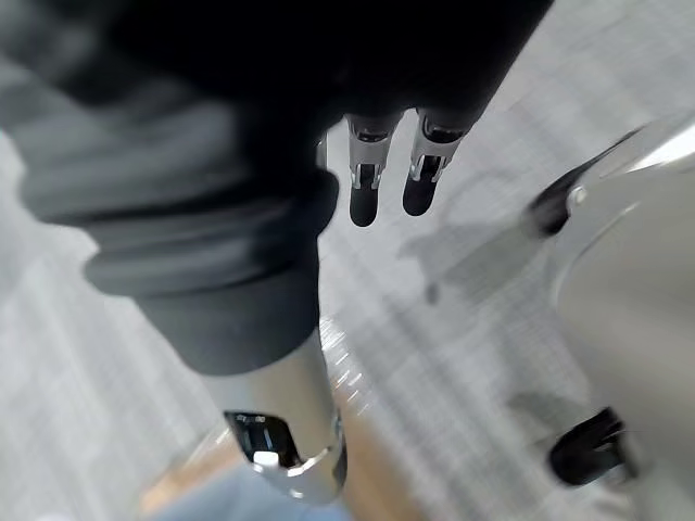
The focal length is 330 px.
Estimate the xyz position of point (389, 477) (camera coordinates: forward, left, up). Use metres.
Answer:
(0.547, -0.085, -0.343)

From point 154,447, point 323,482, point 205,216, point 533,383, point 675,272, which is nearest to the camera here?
point 205,216

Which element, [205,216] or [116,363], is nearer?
[205,216]

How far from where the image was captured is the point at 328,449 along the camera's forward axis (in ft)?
0.284

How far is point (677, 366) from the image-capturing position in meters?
0.154

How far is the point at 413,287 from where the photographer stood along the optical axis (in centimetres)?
54.7

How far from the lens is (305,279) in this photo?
61mm

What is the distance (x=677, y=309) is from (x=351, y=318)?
0.445m

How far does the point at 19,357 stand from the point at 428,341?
1108mm

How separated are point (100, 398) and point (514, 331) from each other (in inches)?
35.51

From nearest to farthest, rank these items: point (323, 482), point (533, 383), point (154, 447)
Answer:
point (323, 482) → point (533, 383) → point (154, 447)

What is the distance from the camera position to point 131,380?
0.734m

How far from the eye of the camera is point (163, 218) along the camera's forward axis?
0.160 feet

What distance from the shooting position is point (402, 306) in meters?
0.551

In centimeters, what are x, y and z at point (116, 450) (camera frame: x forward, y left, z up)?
(75.9, 51.5, -41.6)

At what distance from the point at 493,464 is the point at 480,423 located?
0.205 feet

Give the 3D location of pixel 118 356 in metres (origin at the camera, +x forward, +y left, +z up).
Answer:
(0.748, 0.500, -0.193)

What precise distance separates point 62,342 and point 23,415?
0.973 ft

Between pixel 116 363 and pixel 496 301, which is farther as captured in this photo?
pixel 116 363

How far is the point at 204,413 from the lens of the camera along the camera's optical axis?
65.9 centimetres

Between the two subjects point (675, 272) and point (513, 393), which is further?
point (513, 393)

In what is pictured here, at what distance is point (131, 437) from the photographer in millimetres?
738

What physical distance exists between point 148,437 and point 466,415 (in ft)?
2.183
